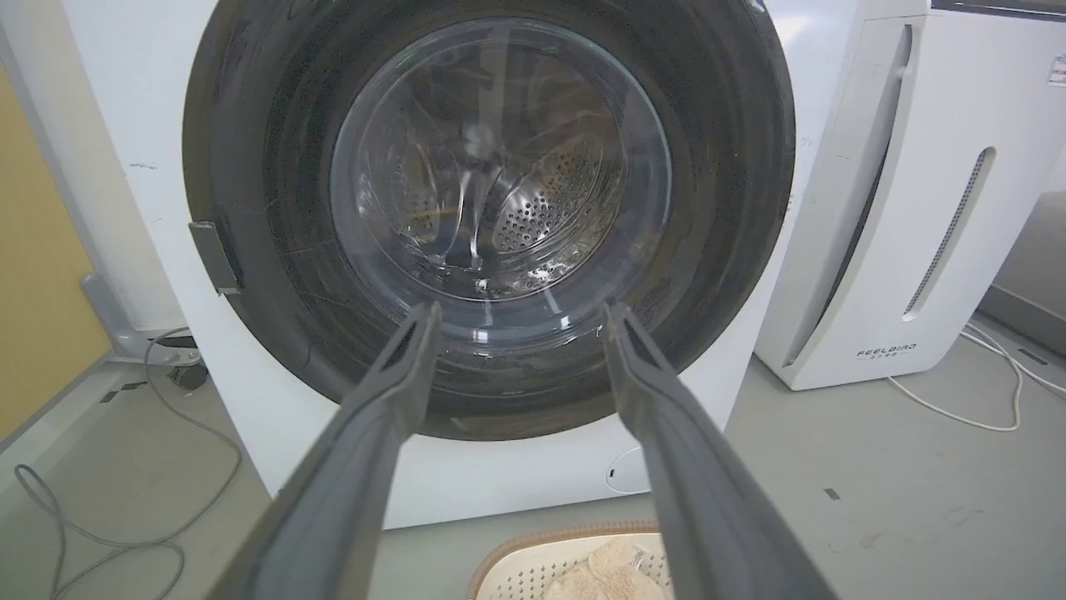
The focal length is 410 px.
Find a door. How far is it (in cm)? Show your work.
Pixel: (733, 166)
Edge pixels: (198, 220), (782, 220)
Span in the image = 782 − 198 = 584 px
Physical span ≈ 48.6 cm
Distance from the camera = focal length × physical span / span in the image = 410 × 48.6 / 584 = 34.1 cm
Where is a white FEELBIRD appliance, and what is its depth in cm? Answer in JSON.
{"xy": [899, 250], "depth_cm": 65.9}
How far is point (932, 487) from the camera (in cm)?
63.9
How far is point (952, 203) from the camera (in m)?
0.63
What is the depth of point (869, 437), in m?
0.74
